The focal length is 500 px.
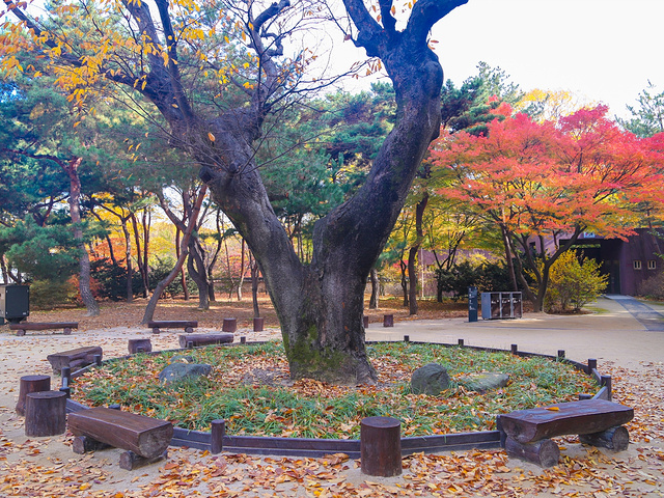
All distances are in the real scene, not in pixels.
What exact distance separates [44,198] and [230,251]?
1651cm

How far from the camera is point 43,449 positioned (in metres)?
4.29

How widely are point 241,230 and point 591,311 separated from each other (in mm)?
17504

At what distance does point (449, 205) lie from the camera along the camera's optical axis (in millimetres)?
18711

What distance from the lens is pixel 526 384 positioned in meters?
6.08

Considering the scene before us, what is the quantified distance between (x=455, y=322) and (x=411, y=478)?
13337 millimetres

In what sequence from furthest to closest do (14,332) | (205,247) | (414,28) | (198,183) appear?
1. (205,247)
2. (198,183)
3. (14,332)
4. (414,28)

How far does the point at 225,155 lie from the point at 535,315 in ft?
49.0

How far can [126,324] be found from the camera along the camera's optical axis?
1567cm

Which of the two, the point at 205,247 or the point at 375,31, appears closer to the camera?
the point at 375,31

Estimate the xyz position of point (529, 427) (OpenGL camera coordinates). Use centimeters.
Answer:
(151, -137, -385)

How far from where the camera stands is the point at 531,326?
14849 millimetres

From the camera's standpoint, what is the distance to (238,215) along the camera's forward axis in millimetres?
6463

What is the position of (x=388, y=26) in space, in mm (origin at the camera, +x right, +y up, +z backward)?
(661, 2612, -5866)

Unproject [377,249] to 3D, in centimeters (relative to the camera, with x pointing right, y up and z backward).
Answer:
(55, -1, -614)

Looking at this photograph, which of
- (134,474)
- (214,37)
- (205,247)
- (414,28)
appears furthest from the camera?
(205,247)

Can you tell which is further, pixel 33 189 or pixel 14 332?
pixel 33 189

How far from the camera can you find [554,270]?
1916 centimetres

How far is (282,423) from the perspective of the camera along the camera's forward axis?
465cm

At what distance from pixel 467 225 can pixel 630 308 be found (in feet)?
24.8

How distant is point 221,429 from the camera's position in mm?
4080

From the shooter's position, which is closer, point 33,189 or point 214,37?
point 214,37

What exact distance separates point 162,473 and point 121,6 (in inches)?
211
